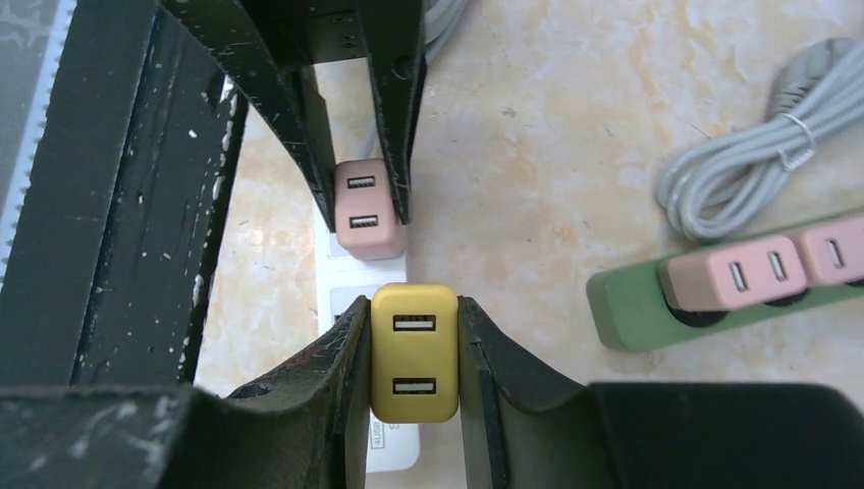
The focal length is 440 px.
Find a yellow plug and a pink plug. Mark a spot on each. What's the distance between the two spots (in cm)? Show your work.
Yellow plug: at (415, 333), depth ≈ 12.7 cm
Pink plug: at (829, 241), depth ≈ 19.1 cm
Offset across the image ≈ 18.1 cm
Depth offset = 19.1 − 12.7 = 6.4 cm
Total distance = √(offset across the image² + depth offset²) = √(18.1² + 6.4²) = 19.2 cm
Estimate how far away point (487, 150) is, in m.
0.275
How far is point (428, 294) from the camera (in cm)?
12.7
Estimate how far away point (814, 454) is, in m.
0.031
